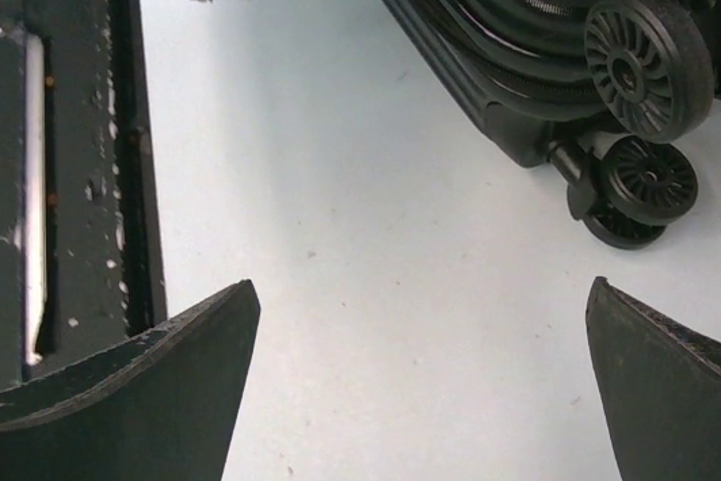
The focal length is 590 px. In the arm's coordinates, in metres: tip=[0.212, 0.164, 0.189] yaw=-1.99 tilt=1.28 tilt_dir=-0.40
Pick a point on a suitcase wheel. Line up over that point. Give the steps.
Suitcase wheel: at (645, 48)
Spot straight below the gripper: (435, 389)
Error right in the picture ≈ 0.062 m
Error up in the picture ≈ 0.067 m
Picture right, in the arm's axes = (cos(yaw), sin(yaw)) = (cos(-1.99), sin(-1.99)) = (-0.407, -0.913)
Picture up, in the arm's axes = (-sin(yaw), cos(yaw)) = (0.913, -0.407)
Move = error right * picture right + error up * picture up = 0.062 * (-0.407, -0.913) + 0.067 * (0.913, -0.407) = (0.036, -0.084) m
New position = tip + move = (0.212, 0.164) + (0.036, -0.084) = (0.248, 0.080) m
Distance to move = sqrt(0.036^2 + (-0.084)^2) = 0.091 m
Lined up before the move (within 0.02 m)? 0.091 >= 0.02, so no
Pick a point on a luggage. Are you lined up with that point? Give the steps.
Luggage: at (594, 18)
Spot straight below the gripper: (435, 389)
Error right in the picture ≈ 0.053 m
Error up in the picture ≈ 0.086 m
Picture right, in the arm's axes = (cos(yaw), sin(yaw)) = (cos(-1.99), sin(-1.99)) = (-0.407, -0.913)
Picture up, in the arm's axes = (-sin(yaw), cos(yaw)) = (0.913, -0.407)
Move = error right * picture right + error up * picture up = 0.053 * (-0.407, -0.913) + 0.086 * (0.913, -0.407) = (0.057, -0.083) m
New position = tip + move = (0.212, 0.164) + (0.057, -0.083) = (0.269, 0.081) m
Distance to move = sqrt(0.057^2 + (-0.083)^2) = 0.101 m
Lined up (within 0.02 m)? 0.101 >= 0.02, so no
